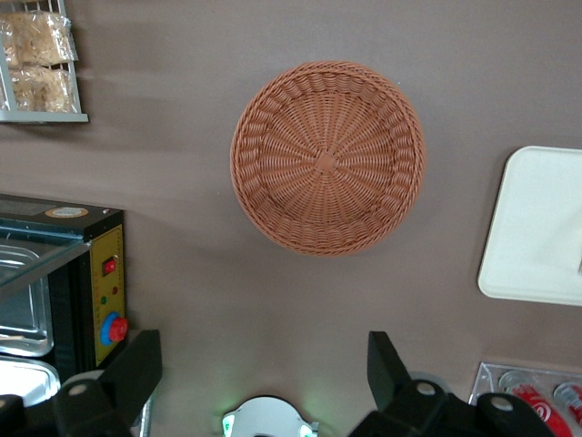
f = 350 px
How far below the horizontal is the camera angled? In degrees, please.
74 deg.
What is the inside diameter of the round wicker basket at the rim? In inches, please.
11 inches.
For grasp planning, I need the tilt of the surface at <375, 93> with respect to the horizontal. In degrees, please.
63 deg.
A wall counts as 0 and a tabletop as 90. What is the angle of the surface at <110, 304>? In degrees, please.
3 deg.
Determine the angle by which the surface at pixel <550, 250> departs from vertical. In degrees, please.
90 deg.
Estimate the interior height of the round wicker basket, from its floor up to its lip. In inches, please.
2 inches.
